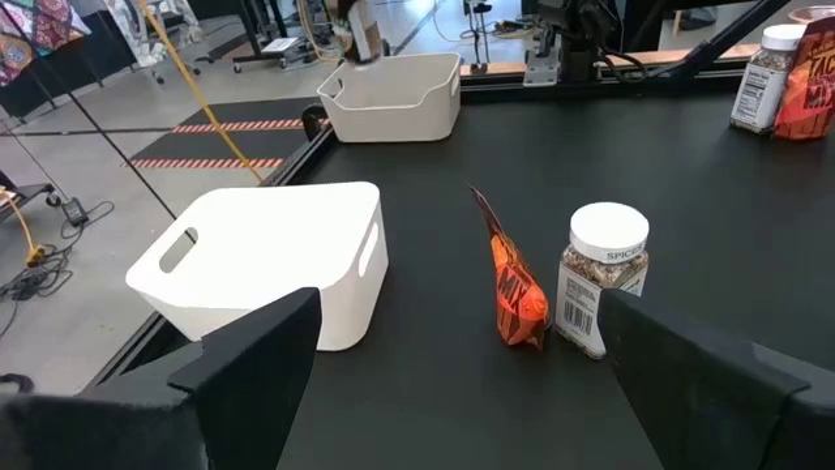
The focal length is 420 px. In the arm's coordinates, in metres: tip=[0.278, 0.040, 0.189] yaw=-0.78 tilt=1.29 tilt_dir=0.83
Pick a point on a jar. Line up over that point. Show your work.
Jar: at (604, 261)
Going straight down, the gripper lands: below the image
Gap right in the image ≈ 0.085 m
Gap up in the image ≈ 0.116 m
Image right, in the arm's axes = (cos(yaw), sin(yaw)) = (cos(-0.78), sin(-0.78)) = (0.711, -0.703)
Image up, in the arm's axes = (-sin(yaw), cos(yaw)) = (0.703, 0.711)
Move = gap right × image right + gap up × image up = 0.085 × (0.711, -0.703) + 0.116 × (0.703, 0.711) = (0.142, 0.023) m
New position = tip + move = (0.278, 0.040) + (0.142, 0.023) = (0.420, 0.063) m
Distance to move = √(0.142² + 0.023²) = 0.144 m
Lined up to begin with (within 0.02 m)? 0.144 ≥ 0.02, so no
